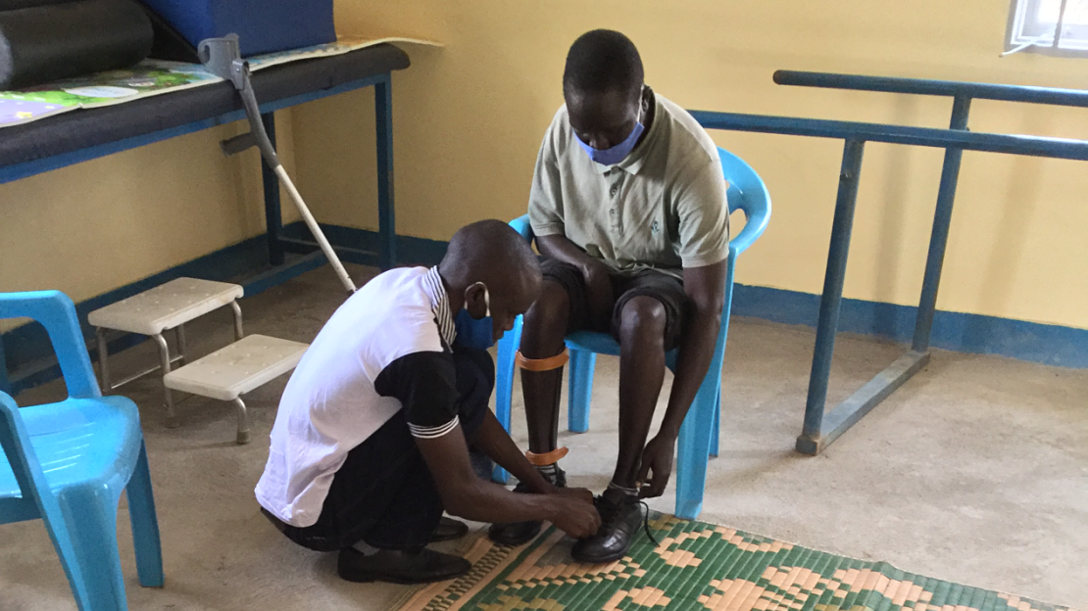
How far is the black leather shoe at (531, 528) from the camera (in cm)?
221.9
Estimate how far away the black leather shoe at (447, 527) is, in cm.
224.0
